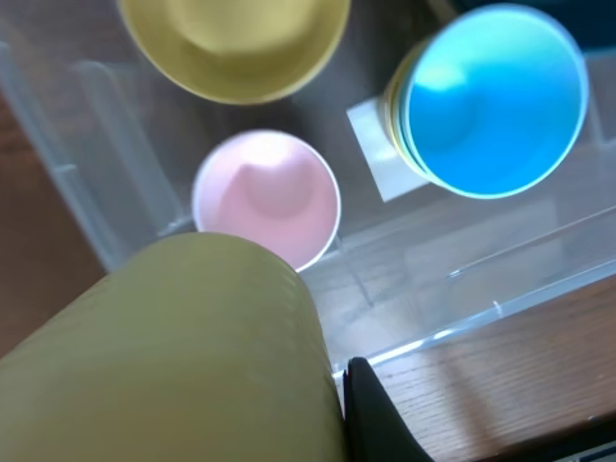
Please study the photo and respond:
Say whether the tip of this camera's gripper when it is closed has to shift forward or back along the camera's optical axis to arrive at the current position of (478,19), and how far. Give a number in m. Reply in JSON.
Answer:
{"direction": "forward", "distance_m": 0.074}

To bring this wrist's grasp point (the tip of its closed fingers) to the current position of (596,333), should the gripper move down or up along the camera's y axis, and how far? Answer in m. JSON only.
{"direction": "down", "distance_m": 0.053}

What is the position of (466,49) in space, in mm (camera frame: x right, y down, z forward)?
(84, -97, 217)

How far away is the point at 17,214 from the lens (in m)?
0.315

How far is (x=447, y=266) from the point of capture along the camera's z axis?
0.326 metres

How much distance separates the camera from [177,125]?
0.298 metres

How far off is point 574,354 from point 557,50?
28.5cm

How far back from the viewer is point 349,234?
0.319 metres

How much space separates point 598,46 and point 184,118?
25.1 cm

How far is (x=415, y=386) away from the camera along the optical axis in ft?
1.164

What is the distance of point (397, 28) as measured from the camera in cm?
28.0

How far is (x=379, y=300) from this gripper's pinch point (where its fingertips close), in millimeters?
245

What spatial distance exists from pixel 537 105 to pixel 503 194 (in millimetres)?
53

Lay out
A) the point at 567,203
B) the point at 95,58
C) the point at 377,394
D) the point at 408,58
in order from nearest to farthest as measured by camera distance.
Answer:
the point at 377,394 < the point at 408,58 < the point at 95,58 < the point at 567,203

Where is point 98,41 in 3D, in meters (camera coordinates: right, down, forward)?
(-0.141, -0.127, 0.284)

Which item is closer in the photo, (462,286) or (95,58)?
(95,58)

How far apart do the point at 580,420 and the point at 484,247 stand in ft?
0.649

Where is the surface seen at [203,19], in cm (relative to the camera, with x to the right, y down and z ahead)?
(-6.5, -13.1, 26.0)

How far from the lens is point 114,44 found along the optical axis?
284 mm

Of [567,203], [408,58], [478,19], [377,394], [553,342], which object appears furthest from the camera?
[553,342]

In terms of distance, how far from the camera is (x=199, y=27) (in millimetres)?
261

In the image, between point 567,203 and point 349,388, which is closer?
point 349,388

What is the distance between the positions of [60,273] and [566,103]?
34.9 centimetres

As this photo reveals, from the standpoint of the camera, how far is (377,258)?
0.324 metres

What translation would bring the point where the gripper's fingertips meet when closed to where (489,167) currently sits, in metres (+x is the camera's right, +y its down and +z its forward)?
(0.089, -0.066, 0.112)

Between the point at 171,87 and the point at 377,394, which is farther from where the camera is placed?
the point at 171,87

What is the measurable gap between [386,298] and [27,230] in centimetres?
27.9
